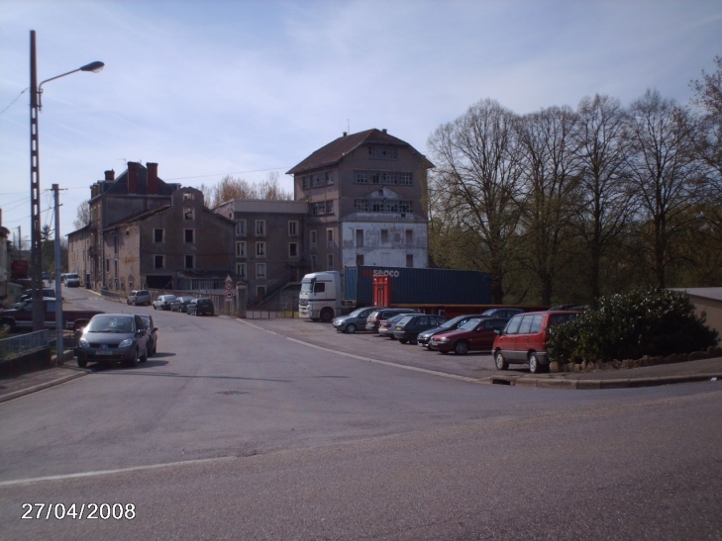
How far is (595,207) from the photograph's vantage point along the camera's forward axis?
46.8 m

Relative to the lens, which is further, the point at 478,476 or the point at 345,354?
the point at 345,354

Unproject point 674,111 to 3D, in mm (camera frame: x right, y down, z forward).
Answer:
(19765, -10040, 42233)

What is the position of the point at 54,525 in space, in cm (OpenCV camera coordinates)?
(-258, 216, 565)

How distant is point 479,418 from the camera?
10525mm

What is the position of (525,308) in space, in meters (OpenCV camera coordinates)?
(10.43, 2.39, 42.54)

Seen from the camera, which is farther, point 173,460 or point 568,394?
point 568,394

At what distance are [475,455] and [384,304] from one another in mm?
38225

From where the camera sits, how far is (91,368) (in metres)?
21.3

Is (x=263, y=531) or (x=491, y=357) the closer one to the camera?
(x=263, y=531)

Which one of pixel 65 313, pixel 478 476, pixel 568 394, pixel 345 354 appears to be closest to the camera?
pixel 478 476

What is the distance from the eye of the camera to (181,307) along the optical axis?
6361 cm

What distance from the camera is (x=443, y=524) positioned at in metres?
5.34

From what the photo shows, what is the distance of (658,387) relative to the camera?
13880 mm

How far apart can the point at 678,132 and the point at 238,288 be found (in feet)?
117

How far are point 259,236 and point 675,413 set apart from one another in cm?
7204

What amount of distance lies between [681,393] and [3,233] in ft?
145

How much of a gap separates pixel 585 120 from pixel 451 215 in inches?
468

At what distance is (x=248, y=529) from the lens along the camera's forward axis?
17.6 feet

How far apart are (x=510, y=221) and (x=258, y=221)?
37.4 m

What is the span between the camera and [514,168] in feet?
167

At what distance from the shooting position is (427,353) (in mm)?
28221

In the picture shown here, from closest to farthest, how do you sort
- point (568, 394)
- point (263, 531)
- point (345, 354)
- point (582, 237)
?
point (263, 531)
point (568, 394)
point (345, 354)
point (582, 237)
